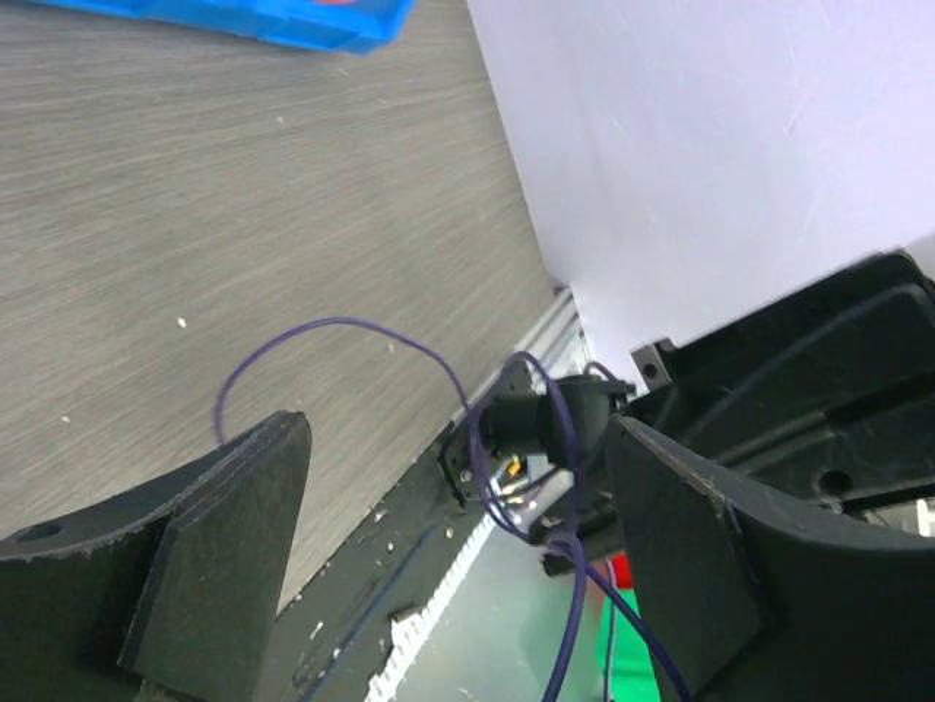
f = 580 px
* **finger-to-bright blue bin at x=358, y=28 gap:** 37.2 cm
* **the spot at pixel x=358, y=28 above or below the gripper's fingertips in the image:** above
